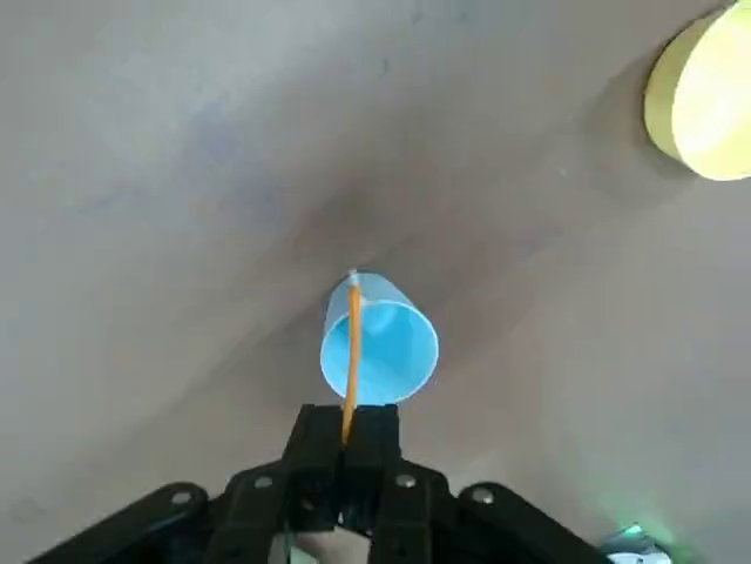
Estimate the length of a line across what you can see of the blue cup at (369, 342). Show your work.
Actual size ≈ 9.0 cm
Edge pixels: (328, 302), (417, 390)
Apparent size = √((417 - 328)² + (390 - 302)²) = 125 px
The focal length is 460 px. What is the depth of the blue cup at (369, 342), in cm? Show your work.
Distance = focal length × actual size / apparent size = 460 × 9.0 / 125 = 33.1 cm
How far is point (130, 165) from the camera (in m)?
0.295
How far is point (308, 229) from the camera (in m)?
0.333
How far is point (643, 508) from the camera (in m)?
0.539
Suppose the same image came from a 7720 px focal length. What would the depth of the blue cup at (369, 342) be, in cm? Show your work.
Distance = focal length × actual size / apparent size = 7720 × 9.0 / 125 = 555.8 cm
